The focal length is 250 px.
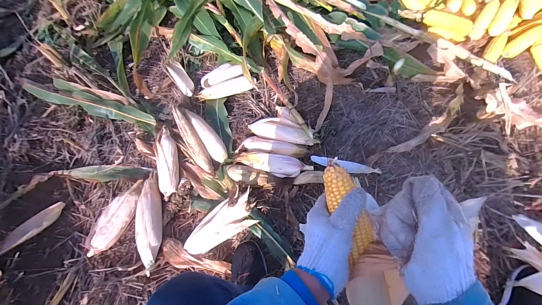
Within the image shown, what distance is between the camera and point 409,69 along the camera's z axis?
3.401ft

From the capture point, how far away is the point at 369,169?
834 mm

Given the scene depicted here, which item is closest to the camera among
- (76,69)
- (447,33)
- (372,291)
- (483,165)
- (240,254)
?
(372,291)

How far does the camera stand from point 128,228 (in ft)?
2.740

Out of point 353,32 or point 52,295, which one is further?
point 353,32

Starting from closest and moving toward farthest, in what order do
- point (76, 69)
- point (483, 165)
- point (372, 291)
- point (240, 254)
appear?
point (372, 291) < point (240, 254) < point (483, 165) < point (76, 69)

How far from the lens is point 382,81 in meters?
1.087

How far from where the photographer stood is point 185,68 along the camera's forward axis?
44.32 inches

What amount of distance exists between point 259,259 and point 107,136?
747 millimetres

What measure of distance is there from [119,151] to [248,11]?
0.773m

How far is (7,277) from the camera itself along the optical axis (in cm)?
79.9

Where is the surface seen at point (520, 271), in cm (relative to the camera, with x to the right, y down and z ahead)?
(66.0, 31.5, 67.0)

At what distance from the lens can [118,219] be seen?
0.811 metres

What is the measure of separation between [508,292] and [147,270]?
3.152 ft

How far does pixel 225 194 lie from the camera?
0.868 meters

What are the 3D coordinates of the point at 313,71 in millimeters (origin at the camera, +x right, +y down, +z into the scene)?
(173, -326, 1020)

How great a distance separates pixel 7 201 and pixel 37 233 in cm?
18.2

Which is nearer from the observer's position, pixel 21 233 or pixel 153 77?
pixel 21 233

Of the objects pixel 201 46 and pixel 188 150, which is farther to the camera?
pixel 201 46

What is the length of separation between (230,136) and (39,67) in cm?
103.6

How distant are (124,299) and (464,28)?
1.629 m

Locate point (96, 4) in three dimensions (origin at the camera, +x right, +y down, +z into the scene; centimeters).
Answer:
(-90.4, -76.7, 131.7)

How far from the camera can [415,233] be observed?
0.281 meters
